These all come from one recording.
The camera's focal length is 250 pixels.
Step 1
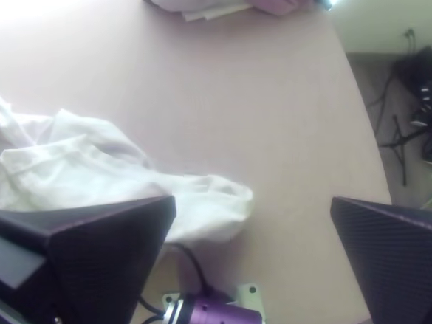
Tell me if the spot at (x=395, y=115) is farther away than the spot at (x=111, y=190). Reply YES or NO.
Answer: YES
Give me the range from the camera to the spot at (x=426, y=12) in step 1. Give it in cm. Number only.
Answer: 72.4
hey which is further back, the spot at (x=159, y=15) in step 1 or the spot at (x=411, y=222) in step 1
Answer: spot at (x=159, y=15) in step 1
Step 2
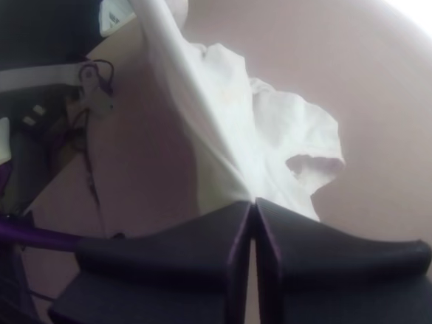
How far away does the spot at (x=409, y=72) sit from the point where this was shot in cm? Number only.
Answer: 32.3
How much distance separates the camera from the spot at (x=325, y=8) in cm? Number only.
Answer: 42.6
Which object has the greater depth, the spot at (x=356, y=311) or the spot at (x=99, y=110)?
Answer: spot at (x=99, y=110)
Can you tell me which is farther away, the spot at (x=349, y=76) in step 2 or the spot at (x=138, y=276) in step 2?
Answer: spot at (x=349, y=76) in step 2
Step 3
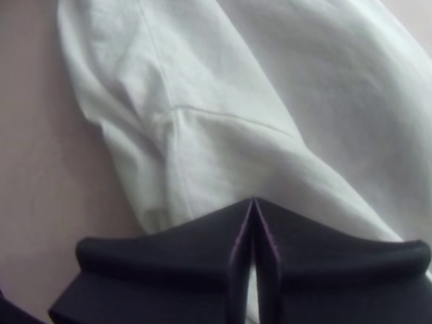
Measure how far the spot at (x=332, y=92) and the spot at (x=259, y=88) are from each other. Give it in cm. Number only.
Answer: 3.6
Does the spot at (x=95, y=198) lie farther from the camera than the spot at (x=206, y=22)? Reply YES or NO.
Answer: YES
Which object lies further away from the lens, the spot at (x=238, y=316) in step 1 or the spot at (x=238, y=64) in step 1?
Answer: spot at (x=238, y=64) in step 1
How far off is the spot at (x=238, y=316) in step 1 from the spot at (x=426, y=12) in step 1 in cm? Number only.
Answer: 138.2
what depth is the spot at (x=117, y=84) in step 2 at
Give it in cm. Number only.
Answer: 56.9
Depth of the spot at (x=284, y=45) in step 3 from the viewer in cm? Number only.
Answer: 11.5
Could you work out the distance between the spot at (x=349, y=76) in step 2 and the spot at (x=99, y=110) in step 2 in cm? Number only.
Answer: 52.8
